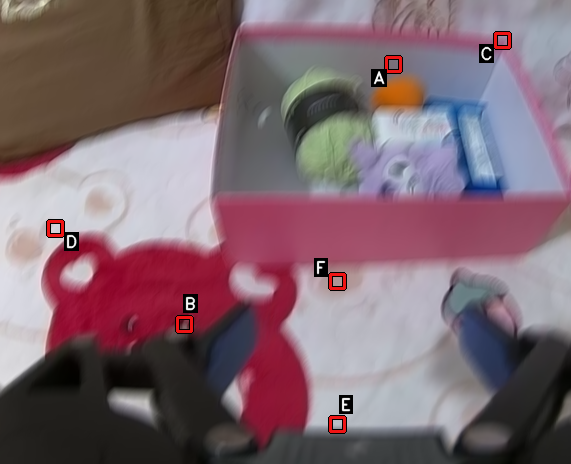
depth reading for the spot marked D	41.3 centimeters
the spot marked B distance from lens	36.1 centimeters
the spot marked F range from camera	38.5 centimeters
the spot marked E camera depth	31.7 centimeters
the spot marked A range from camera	43.0 centimeters
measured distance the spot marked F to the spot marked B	13.8 centimeters
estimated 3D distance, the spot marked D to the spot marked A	39.2 centimeters
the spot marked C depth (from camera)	41.5 centimeters
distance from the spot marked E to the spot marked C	42.8 centimeters
